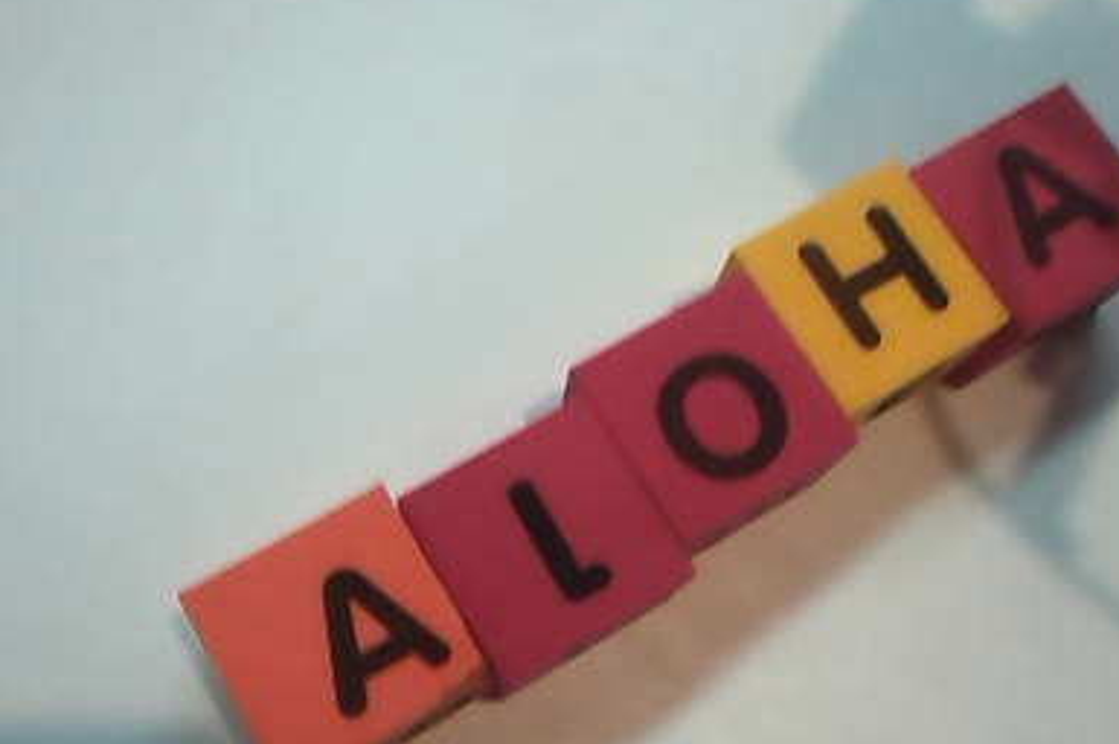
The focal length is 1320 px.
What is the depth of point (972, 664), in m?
0.345
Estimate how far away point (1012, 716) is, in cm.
34.2
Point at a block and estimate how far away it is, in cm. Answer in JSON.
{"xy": [335, 637], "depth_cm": 28.7}
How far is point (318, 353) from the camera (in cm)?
35.9
